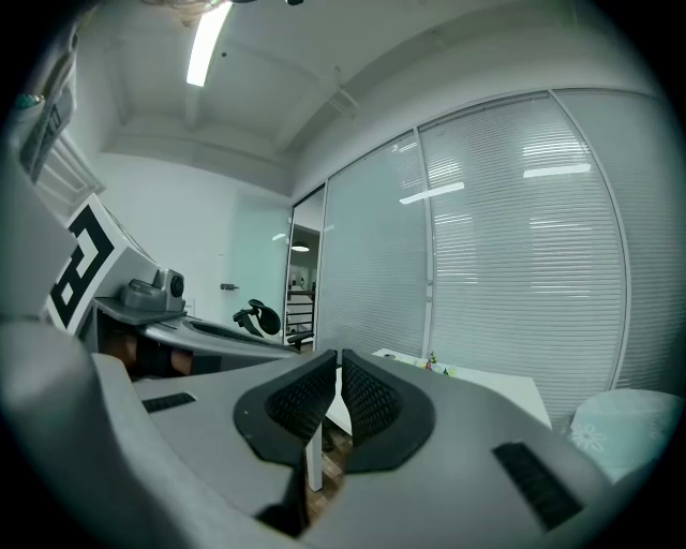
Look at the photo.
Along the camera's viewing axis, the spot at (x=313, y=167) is two hundred nine centimetres out.
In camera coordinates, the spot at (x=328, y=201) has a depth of one hundred seventy-four centimetres.
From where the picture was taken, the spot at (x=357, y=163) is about one hundred forty-six centimetres away.
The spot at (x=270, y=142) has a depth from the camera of two hundred twenty-seven centimetres.
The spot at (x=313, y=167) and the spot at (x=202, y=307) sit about two hundred forty-one centimetres from each other.
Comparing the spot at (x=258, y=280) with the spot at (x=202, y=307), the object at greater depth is the spot at (x=258, y=280).
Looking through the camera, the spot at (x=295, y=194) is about two hundred forty-two centimetres away.
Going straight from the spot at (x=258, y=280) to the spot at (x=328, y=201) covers one hundred forty-three centimetres.
